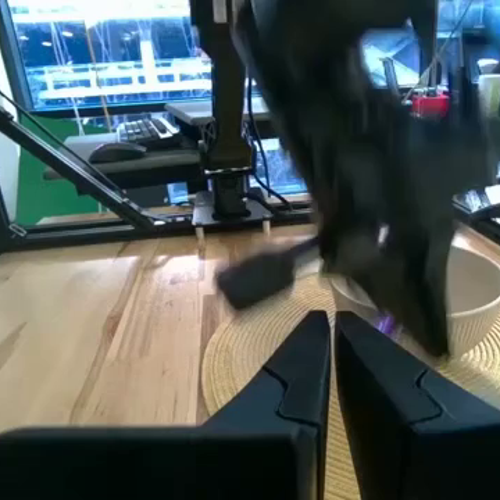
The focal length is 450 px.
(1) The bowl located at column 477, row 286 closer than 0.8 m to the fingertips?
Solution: Yep.
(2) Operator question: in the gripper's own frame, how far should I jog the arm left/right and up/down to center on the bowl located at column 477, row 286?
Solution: Right by 0.157 m, down by 0.118 m.
